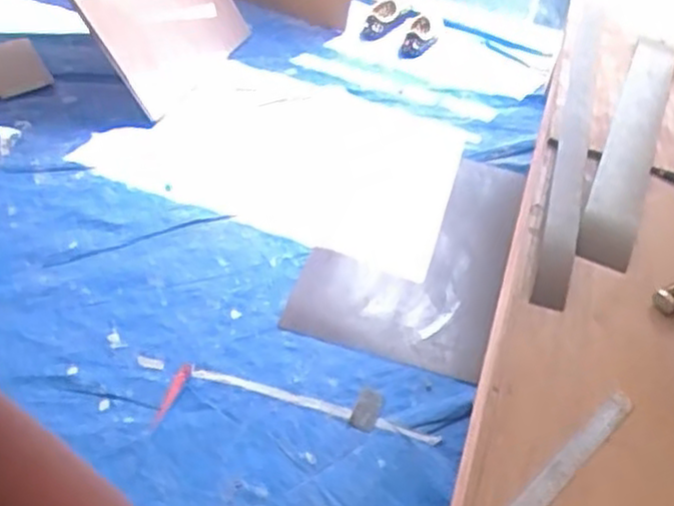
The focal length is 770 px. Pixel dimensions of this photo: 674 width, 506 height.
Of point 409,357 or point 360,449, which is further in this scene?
point 409,357

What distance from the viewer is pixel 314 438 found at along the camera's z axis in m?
1.569

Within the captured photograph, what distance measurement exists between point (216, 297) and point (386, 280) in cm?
40.4

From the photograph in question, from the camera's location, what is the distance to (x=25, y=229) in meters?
1.891

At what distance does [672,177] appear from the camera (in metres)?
1.294

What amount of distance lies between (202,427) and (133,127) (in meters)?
1.046

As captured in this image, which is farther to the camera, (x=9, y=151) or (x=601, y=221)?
(x=9, y=151)

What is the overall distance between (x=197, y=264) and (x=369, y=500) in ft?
2.311

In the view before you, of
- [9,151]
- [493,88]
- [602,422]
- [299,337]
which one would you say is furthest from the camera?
[493,88]

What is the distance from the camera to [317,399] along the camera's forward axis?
163.4cm

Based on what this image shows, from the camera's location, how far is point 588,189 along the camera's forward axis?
1233 mm

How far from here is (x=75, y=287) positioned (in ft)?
5.837

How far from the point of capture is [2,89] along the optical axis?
90.27 inches

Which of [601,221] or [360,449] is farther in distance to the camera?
[360,449]

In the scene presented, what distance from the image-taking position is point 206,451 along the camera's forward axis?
151.3 cm

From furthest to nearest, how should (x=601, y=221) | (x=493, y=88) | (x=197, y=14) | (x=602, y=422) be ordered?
(x=493, y=88)
(x=197, y=14)
(x=601, y=221)
(x=602, y=422)

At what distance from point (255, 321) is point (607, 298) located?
2.935ft

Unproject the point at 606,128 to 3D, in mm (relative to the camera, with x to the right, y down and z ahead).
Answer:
(488, -225, 1367)

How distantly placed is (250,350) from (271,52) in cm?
115.1

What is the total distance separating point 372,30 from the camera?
2595 millimetres

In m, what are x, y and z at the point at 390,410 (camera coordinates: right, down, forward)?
(0.113, 0.332, 1.641)

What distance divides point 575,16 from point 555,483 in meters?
1.104

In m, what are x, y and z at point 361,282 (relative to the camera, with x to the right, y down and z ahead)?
(0.058, 0.068, 1.840)
